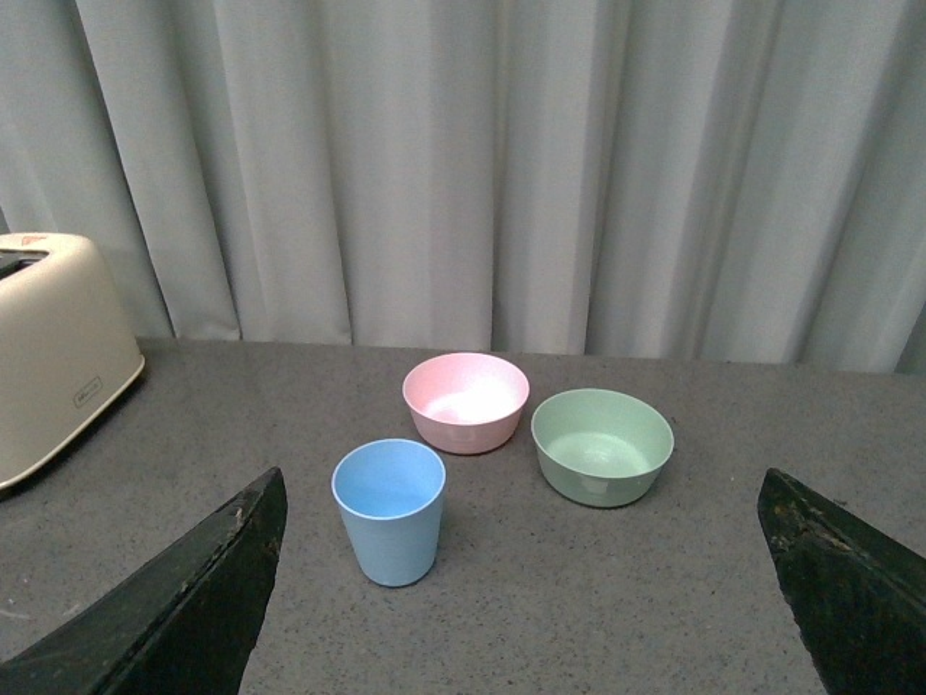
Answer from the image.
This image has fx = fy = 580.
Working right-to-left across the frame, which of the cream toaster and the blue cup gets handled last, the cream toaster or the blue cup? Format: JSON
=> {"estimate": "the cream toaster"}
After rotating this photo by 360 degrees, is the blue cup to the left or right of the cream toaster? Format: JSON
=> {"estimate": "right"}
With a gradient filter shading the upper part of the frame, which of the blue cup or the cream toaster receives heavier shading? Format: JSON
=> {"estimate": "the cream toaster"}
